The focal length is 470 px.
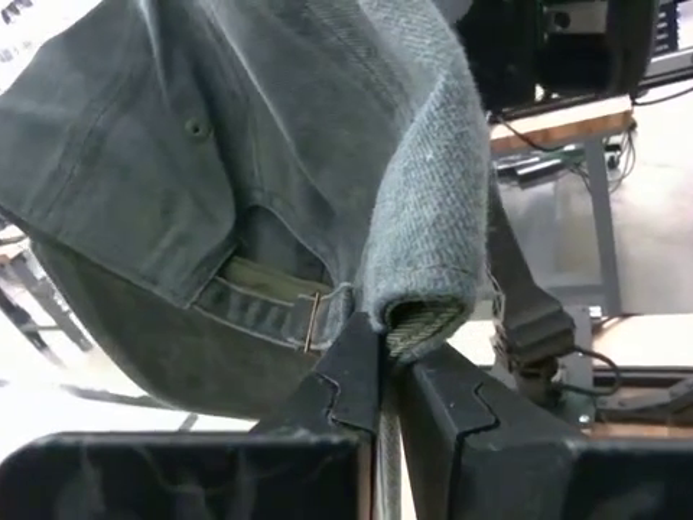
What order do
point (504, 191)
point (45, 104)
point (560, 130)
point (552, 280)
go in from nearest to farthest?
1. point (45, 104)
2. point (560, 130)
3. point (552, 280)
4. point (504, 191)

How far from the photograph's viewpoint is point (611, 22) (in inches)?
6.54

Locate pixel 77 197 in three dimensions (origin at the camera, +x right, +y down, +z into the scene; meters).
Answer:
(-0.098, -0.023, 0.169)

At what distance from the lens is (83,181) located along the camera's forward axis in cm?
17.0

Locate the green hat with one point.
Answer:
[240,202]

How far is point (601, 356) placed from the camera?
0.57m

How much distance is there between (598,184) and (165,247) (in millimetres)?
1518

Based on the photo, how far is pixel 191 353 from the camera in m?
0.18

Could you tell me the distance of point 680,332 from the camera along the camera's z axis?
59.4 cm

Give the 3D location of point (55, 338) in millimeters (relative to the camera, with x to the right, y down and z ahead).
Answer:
(-2292, 619, 3630)

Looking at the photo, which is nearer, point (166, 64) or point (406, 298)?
point (406, 298)

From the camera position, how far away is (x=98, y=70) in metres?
0.18

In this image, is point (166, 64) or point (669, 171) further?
point (669, 171)

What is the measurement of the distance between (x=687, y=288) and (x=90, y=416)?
2.95 meters

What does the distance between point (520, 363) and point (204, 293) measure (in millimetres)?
471

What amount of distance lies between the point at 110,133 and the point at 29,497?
0.545 feet

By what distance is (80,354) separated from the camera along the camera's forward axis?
3.29 m

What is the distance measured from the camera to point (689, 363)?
0.55 m
